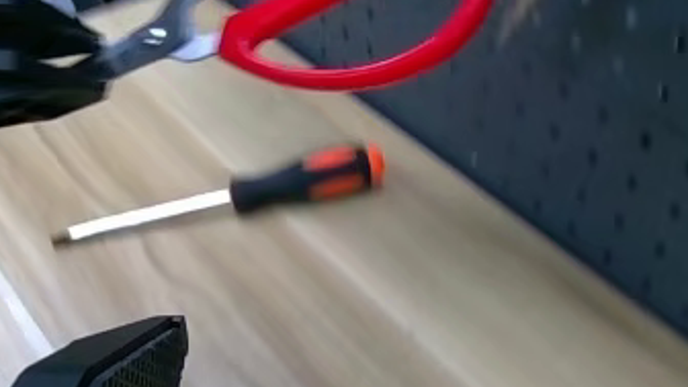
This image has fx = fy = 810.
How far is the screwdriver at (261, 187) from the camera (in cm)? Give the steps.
Actual span ≈ 17.6 cm
Edges: (72, 225), (383, 163)
Apparent span = √((383 − 72)² + (225 − 163)²) = 317 px
Distance = focal length × actual span ÷ apparent span = 810 × 17.6 ÷ 317 = 45.0 cm
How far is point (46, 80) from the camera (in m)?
0.240
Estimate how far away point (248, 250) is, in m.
0.428
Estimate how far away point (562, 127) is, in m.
0.397
